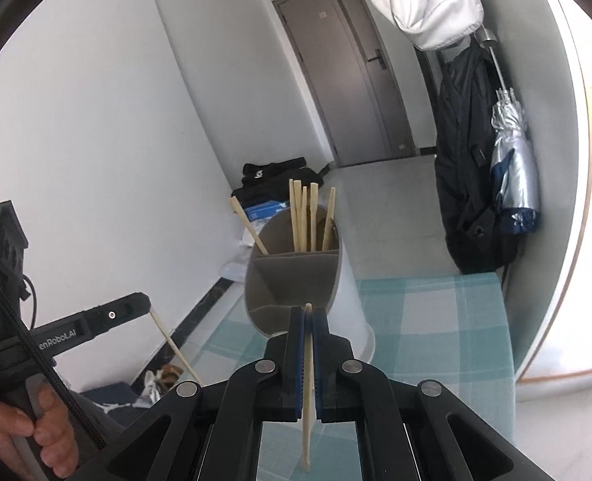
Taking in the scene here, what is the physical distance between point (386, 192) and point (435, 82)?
105.7 cm

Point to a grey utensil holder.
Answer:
(294, 280)

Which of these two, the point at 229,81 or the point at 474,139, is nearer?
the point at 474,139

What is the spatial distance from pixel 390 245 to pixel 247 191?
0.797m

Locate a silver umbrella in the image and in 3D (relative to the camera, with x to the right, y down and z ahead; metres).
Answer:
(513, 168), at (0.310, -0.109, 0.258)

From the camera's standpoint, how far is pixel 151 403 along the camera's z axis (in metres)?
0.648

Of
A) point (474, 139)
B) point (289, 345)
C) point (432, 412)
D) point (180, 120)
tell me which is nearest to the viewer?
point (432, 412)

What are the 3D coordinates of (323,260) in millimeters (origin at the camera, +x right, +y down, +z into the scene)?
(24, 18, 230)

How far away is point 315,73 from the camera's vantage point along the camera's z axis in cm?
213.4

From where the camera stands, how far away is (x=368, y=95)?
6.733 feet

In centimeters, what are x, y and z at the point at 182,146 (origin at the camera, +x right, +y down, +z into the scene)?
(-58.8, -48.7, 116.3)

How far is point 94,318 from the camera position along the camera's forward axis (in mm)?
122

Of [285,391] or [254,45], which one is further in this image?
[254,45]

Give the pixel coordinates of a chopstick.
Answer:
(308, 387)

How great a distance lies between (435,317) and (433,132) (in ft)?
7.495

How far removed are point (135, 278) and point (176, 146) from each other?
67.1 cm

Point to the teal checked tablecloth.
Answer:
[426,326]

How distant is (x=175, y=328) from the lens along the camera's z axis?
107.9cm

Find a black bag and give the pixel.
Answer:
(467, 160)

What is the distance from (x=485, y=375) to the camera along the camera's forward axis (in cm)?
18.1

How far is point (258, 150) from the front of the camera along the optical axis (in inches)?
67.55

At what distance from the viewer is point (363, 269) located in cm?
109.4
